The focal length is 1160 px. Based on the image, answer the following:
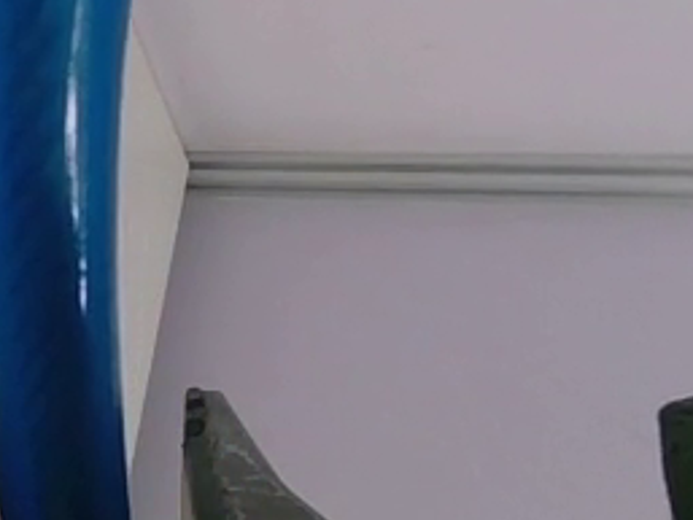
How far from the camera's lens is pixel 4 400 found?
0.089 meters

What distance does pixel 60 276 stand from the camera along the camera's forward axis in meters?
0.083

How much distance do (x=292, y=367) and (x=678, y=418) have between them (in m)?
0.777

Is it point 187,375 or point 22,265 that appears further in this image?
point 187,375

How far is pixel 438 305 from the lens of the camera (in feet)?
3.224

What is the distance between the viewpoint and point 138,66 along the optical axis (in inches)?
34.54

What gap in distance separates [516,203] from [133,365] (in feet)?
1.175

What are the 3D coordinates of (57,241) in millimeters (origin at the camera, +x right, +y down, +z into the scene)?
(-21, -1, 82)

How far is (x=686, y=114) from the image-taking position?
37.01 inches

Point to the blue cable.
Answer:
[60,36]

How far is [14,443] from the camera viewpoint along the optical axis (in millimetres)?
92

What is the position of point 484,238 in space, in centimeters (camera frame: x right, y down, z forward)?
(10.9, -1.8, 100.9)

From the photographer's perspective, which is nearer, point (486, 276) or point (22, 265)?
point (22, 265)

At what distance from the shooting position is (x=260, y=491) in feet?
0.355

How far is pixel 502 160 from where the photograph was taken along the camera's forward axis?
1.008 meters

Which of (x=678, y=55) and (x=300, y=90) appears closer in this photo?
(x=678, y=55)

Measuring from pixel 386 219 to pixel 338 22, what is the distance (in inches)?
8.45

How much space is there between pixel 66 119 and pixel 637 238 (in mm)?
952
